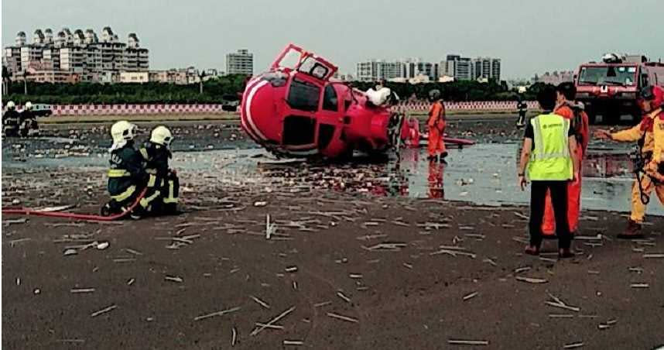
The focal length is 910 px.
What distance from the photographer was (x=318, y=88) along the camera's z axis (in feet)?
59.2

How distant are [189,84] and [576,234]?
5326 centimetres

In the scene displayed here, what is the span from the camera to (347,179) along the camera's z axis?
15852 mm

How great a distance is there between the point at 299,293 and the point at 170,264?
1575 millimetres

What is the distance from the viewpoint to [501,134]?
31.9 m

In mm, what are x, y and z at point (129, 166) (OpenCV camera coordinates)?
(-2357, -95, 10609)

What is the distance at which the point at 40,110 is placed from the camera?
3616 cm

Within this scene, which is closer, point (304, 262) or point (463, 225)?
point (304, 262)

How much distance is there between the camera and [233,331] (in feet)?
19.4

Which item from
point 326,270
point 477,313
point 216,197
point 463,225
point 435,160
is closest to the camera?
point 477,313

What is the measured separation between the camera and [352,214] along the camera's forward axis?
36.3 ft

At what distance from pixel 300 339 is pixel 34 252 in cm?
383

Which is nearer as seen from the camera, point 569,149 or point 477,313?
point 477,313

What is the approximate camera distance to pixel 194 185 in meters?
14.6

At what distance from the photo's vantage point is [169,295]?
22.6 feet

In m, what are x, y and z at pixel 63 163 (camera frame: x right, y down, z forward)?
(-5.58, -0.23, 18.91)

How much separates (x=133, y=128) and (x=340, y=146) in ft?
26.5

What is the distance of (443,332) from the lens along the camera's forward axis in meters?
5.91

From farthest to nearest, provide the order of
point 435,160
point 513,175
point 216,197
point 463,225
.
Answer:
point 435,160 > point 513,175 > point 216,197 > point 463,225

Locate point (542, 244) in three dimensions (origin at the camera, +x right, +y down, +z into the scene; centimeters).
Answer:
(210, 69, 910)

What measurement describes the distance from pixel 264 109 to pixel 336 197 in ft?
17.2

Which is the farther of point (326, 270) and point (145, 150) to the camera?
point (145, 150)

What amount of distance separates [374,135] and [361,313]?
42.4 feet
